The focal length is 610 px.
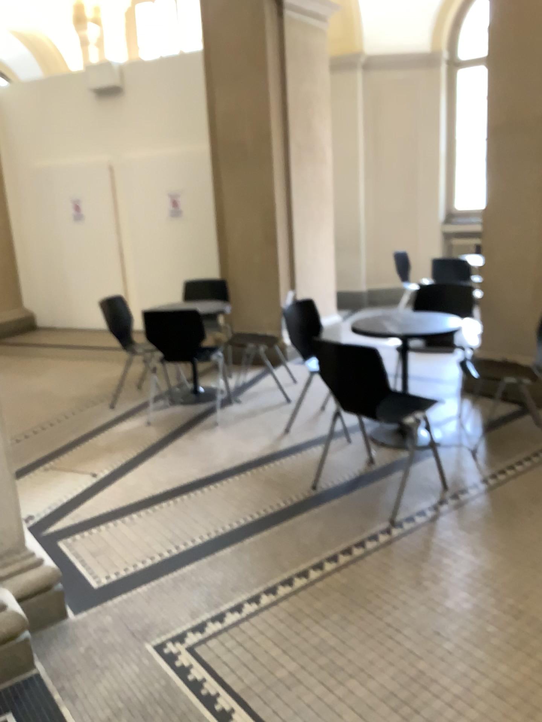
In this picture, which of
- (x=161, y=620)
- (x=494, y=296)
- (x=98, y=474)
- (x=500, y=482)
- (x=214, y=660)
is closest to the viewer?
(x=214, y=660)

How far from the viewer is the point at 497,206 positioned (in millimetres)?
4258

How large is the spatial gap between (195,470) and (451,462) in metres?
1.44

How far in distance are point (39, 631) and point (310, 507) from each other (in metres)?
1.31

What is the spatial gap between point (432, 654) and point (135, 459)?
2191mm

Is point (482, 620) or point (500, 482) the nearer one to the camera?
point (482, 620)

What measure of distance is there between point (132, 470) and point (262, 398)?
1.40 m

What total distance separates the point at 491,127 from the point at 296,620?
3493 millimetres

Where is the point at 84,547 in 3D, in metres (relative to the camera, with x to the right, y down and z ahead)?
(-0.84, 0.84, 2.73)

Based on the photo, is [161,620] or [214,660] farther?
[161,620]

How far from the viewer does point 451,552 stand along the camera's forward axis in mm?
2533

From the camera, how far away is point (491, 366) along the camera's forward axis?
339 cm

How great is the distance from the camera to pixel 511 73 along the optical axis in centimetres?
405

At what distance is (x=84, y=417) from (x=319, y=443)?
1.83 m

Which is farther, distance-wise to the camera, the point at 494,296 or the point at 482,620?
the point at 494,296

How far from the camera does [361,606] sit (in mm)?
2229

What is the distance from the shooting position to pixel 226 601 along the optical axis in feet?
7.56

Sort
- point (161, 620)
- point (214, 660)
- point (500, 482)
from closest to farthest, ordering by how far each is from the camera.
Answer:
point (214, 660)
point (161, 620)
point (500, 482)

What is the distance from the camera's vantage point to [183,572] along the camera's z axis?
2494 millimetres

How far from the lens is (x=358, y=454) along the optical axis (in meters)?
3.54

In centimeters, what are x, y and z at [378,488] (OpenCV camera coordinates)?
(55, 66, 314)

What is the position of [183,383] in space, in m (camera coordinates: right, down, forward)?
(-0.71, 0.20, 4.88)

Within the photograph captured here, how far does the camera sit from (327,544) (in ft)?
8.63
